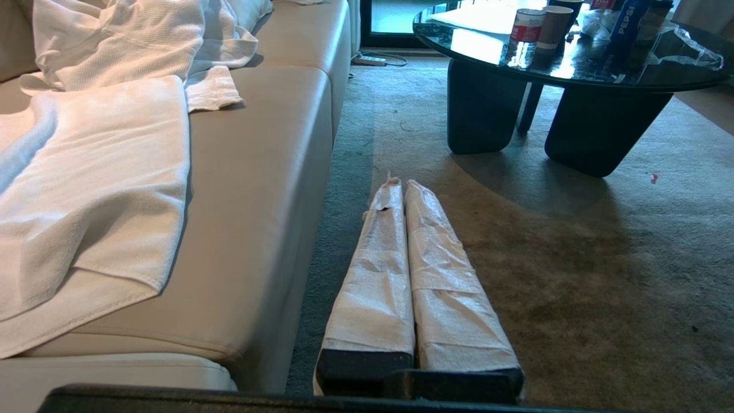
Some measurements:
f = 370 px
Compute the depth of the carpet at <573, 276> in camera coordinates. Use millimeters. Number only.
939
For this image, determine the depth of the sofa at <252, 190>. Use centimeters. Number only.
49.6
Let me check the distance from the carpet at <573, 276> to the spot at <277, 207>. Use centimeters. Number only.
80.6
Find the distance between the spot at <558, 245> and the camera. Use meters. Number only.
1.021
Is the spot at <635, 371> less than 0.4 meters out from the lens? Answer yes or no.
No
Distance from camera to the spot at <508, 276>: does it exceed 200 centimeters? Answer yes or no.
No
